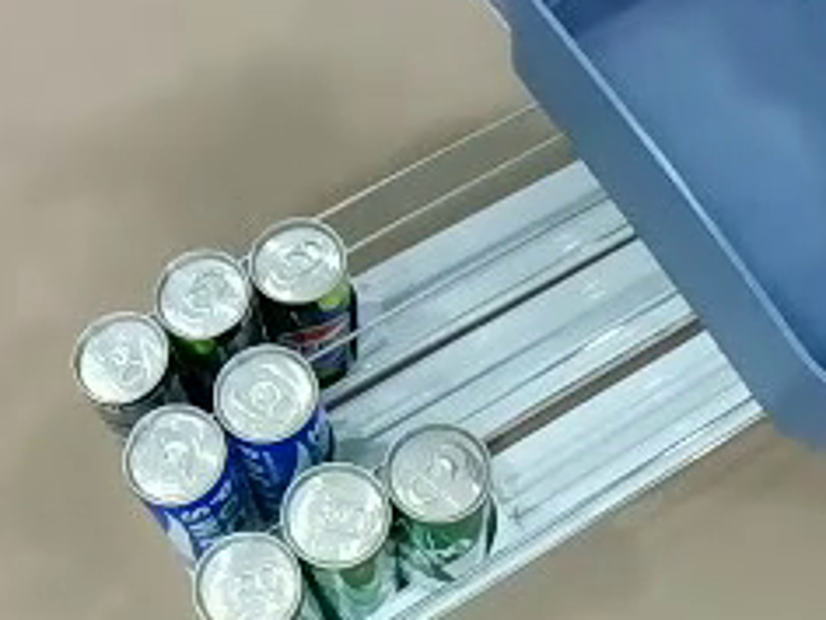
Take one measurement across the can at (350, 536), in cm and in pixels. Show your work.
Real span ~ 4.6 cm
Endpoints: (301, 560), (390, 518)
Span in the image = sqrt((390 - 301)**2 + (560 - 518)**2) = 98 px
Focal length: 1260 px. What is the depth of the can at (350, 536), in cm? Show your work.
Depth = focal length * real span / span in the image = 1260 * 4.6 / 98 = 59.1 cm
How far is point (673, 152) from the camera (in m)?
0.579
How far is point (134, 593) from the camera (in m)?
0.708
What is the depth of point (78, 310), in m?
0.775
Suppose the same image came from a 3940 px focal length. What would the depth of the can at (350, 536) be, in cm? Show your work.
Depth = focal length * real span / span in the image = 3940 * 4.6 / 98 = 184.9 cm
